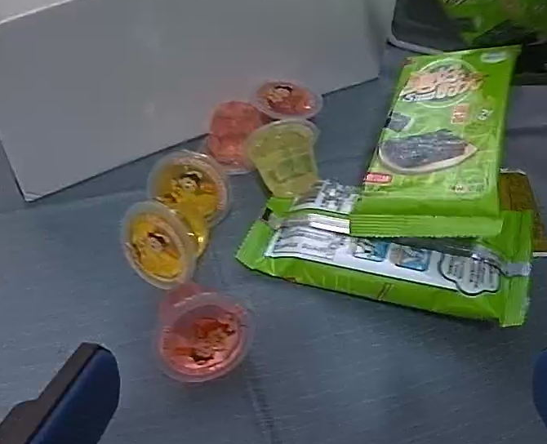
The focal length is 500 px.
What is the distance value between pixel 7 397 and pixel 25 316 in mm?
47

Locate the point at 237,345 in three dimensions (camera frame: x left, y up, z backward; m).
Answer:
(0.017, -0.057, -0.227)

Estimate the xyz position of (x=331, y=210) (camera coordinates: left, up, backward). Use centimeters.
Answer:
(-3.2, 0.6, -27.5)

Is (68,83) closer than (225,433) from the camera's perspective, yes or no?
No

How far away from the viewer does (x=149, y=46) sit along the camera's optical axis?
10.49 inches

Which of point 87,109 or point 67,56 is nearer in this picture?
point 67,56

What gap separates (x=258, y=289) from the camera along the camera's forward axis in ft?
0.86

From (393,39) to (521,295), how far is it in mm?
280

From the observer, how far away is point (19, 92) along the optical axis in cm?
24.0

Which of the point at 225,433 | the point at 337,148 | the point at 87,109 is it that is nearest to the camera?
the point at 225,433

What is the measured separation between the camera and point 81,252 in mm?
272

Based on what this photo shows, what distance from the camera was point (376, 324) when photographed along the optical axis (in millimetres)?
251

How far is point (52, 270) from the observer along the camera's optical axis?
10.35 inches

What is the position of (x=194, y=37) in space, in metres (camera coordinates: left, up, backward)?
(0.048, 0.107, -0.278)

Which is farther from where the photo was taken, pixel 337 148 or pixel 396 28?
pixel 396 28

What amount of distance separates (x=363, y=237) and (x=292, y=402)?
93mm

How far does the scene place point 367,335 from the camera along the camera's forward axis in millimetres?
247

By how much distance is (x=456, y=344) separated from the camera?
0.24 metres

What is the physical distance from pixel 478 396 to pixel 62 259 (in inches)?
9.19

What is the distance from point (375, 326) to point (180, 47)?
0.625 feet

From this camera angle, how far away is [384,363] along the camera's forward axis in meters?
0.24

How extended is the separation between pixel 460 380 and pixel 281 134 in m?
0.17

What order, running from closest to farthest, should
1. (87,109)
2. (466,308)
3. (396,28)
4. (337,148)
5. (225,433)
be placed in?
1. (225,433)
2. (466,308)
3. (87,109)
4. (337,148)
5. (396,28)
